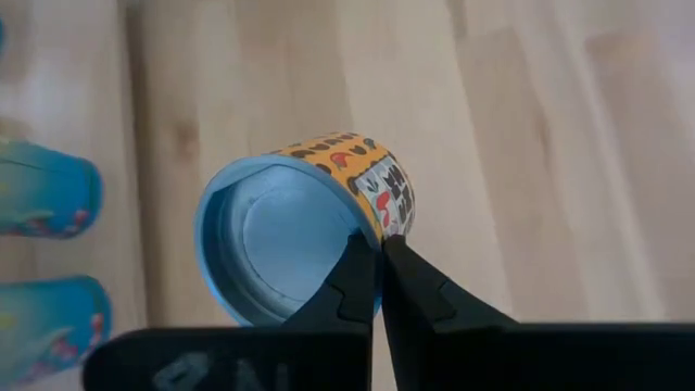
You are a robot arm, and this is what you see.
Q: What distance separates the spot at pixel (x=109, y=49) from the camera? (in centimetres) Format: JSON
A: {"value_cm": 32.0}
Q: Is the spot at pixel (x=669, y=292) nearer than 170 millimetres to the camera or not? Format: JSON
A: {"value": false}
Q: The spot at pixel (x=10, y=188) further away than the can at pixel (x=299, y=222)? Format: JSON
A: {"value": true}
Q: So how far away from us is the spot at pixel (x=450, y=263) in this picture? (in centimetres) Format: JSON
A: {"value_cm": 26.9}
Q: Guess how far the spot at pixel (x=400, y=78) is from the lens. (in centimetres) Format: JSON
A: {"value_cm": 30.3}
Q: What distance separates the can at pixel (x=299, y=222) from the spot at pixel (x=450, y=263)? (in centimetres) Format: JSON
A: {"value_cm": 18.6}
